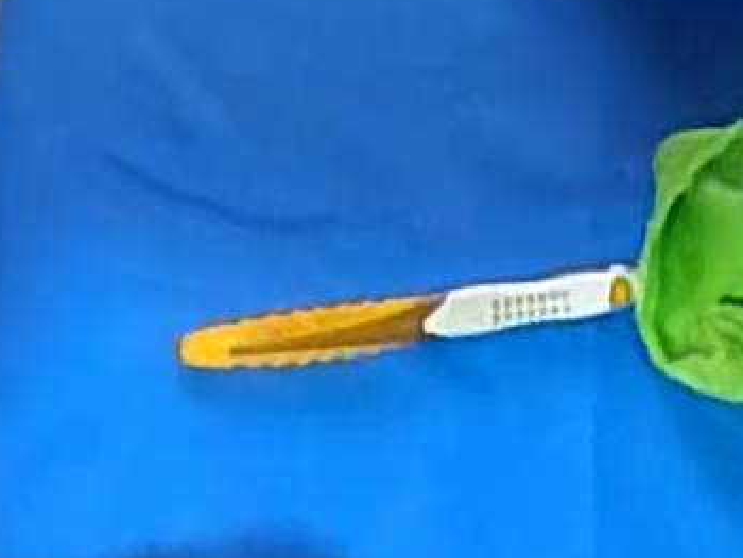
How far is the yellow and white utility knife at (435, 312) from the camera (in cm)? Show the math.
Opposite edges: (177, 358), (636, 286)
Physical size parallel to the image plane ≈ 11.7 cm
Apparent size = √((636 - 177)² + (358 - 286)²) = 465 px
Focal length ≈ 1530 px
Depth = focal length × physical size / apparent size = 1530 × 11.7 / 465 = 38.5 cm
